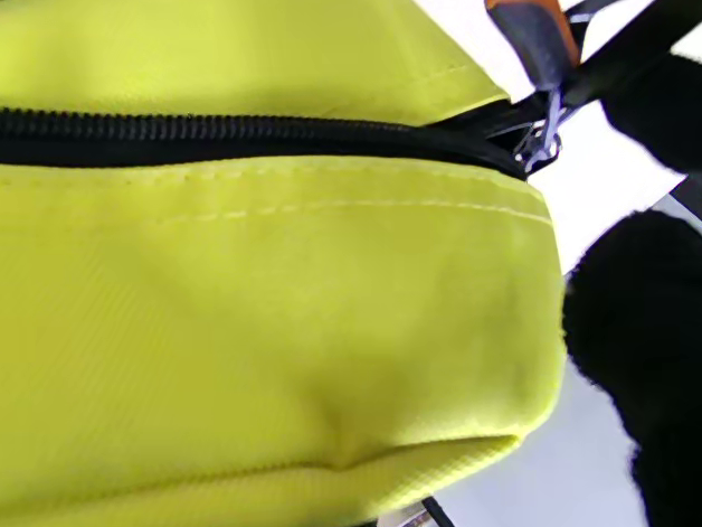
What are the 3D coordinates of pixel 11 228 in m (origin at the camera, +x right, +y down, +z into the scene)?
(-0.036, -0.004, 0.059)

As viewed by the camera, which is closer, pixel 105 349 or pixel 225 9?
pixel 105 349

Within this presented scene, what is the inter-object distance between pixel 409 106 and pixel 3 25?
6.8cm

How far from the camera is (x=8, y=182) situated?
0.059m

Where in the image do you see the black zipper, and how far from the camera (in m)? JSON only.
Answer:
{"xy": [38, 130], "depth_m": 0.062}

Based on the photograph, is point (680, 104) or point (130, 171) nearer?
point (130, 171)

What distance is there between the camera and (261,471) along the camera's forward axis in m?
0.073

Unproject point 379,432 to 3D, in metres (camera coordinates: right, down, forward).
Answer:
(0.003, 0.022, 0.085)

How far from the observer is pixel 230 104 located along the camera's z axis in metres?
0.092

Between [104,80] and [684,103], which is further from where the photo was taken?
[684,103]

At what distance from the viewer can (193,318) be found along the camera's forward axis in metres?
0.071

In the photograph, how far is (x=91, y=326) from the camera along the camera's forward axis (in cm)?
6.3

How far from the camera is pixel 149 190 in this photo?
0.067 meters

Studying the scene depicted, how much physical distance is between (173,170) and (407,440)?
0.048 meters

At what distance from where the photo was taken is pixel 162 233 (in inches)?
2.69

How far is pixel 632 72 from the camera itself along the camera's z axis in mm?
130

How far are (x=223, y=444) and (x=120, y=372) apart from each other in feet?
0.049

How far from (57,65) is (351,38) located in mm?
51
